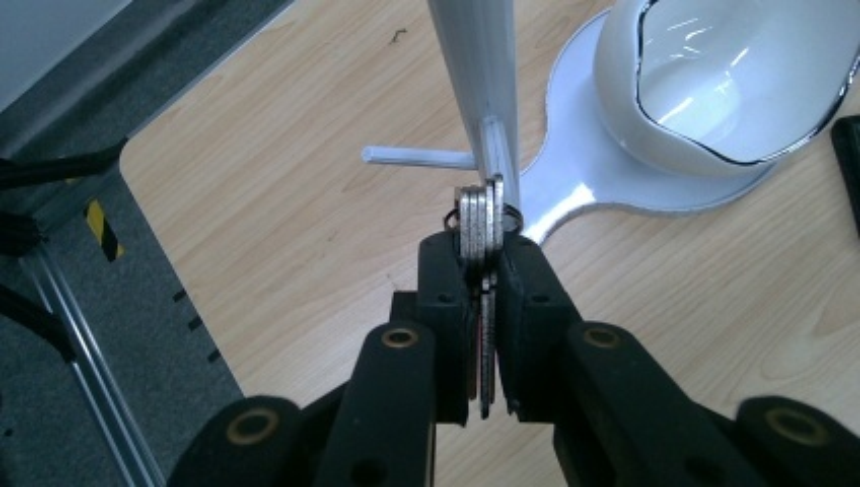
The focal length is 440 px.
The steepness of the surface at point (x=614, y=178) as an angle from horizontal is 1°.
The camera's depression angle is 75°.
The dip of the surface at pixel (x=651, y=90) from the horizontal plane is 15°.
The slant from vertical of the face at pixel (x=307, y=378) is 90°.
